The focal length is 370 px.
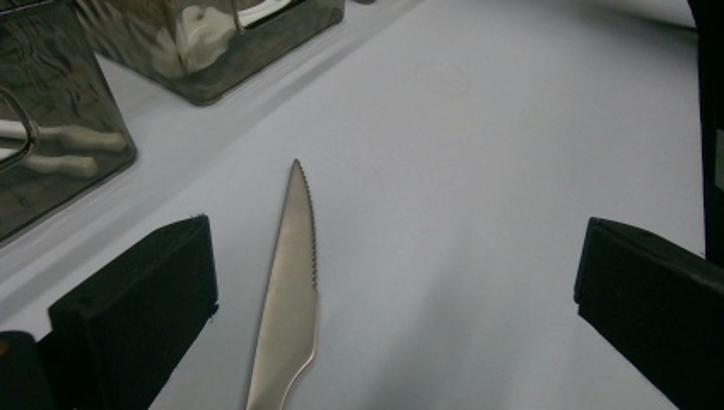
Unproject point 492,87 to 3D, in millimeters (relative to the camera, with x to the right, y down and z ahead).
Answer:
(91, -82, 257)

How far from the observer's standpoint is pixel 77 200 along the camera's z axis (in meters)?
0.165

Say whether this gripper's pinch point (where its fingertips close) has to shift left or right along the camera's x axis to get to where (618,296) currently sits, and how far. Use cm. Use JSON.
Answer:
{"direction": "right", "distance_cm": 4.3}

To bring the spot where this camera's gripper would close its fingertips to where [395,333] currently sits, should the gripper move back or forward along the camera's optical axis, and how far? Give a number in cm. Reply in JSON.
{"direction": "forward", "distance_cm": 2.9}

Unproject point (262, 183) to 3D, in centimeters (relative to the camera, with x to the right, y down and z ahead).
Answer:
(-4.9, -1.1, 18.2)

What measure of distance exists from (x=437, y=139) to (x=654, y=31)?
0.943ft

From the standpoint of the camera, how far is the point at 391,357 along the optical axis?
0.137 m

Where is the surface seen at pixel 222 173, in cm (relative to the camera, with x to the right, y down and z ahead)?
(-6.9, -1.6, 18.4)

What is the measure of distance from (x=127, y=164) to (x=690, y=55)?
439 millimetres

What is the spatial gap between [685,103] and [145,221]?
362 millimetres

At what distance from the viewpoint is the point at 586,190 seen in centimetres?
20.4

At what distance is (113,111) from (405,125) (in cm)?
14.8

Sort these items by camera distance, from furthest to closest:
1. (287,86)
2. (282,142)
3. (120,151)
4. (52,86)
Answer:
(287,86), (282,142), (120,151), (52,86)

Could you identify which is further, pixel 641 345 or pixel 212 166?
pixel 212 166

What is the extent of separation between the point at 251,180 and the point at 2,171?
9.1 centimetres

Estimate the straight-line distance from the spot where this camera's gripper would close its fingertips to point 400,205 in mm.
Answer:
70

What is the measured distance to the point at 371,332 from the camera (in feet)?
0.466

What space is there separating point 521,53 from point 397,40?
0.327 feet

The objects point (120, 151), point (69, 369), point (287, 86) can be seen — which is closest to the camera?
point (69, 369)

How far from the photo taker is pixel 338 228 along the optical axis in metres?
0.171

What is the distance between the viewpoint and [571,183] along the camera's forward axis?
20.6 cm

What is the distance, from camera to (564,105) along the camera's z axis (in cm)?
25.3

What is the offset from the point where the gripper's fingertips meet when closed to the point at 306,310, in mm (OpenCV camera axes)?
(-31, 33, 29)

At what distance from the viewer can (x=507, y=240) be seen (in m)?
0.177

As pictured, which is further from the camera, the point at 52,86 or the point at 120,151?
the point at 120,151

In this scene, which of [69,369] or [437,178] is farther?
[437,178]

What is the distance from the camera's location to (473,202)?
18.9 cm
